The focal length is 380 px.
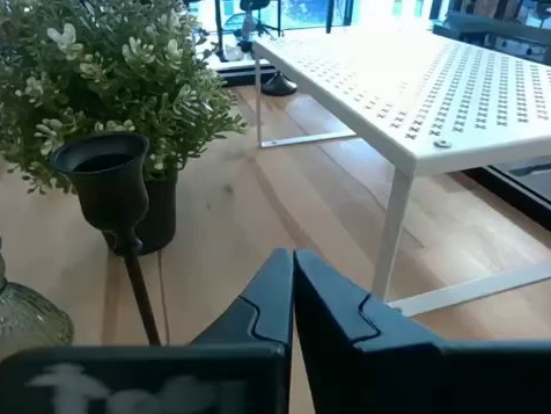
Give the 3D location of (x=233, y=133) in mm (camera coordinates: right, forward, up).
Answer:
(-62, 555, 107)

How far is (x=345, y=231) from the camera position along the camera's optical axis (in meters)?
0.367

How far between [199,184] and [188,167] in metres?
0.046

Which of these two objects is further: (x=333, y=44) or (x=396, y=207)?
(x=333, y=44)

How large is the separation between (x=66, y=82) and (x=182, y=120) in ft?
0.229

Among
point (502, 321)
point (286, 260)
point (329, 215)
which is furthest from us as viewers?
point (329, 215)

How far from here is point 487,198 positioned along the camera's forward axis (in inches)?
16.31

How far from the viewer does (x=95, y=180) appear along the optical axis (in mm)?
117

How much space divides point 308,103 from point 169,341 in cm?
50.3

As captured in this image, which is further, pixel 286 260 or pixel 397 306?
pixel 397 306

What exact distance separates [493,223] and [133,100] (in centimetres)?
34.7

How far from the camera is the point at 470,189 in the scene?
43.0 cm

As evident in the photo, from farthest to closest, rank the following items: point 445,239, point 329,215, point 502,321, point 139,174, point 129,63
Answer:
1. point 329,215
2. point 445,239
3. point 502,321
4. point 129,63
5. point 139,174

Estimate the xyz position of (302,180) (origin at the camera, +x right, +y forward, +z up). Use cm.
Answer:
(3.2, 44.7, 3.1)

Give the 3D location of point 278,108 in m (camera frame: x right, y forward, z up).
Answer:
(0.005, 0.642, 0.167)

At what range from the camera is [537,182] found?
41.6 centimetres

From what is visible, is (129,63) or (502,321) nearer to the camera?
(129,63)

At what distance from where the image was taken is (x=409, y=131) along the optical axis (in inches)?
8.65

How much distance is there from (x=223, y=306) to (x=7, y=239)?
0.762ft

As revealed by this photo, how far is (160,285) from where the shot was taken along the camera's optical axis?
0.308 m

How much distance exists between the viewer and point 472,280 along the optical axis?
31.4 centimetres

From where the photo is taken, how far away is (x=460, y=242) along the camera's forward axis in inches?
13.95

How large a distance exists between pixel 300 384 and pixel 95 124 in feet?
0.668
